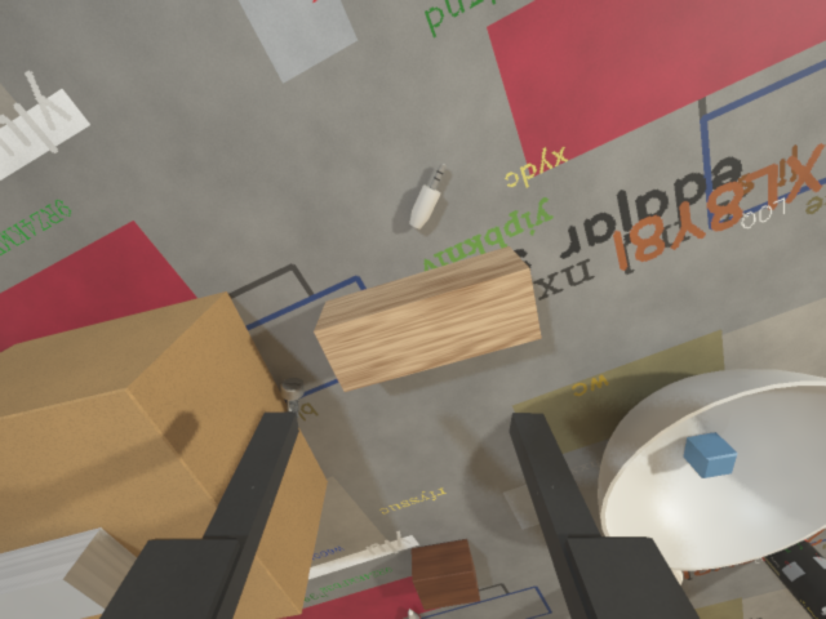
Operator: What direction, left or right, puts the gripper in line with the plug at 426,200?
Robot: right
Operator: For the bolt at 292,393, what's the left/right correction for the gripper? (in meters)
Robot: left by 0.076
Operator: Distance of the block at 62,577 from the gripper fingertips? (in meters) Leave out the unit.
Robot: 0.168
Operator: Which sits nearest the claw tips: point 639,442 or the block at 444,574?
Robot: point 639,442
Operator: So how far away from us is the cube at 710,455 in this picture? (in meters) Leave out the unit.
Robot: 0.269
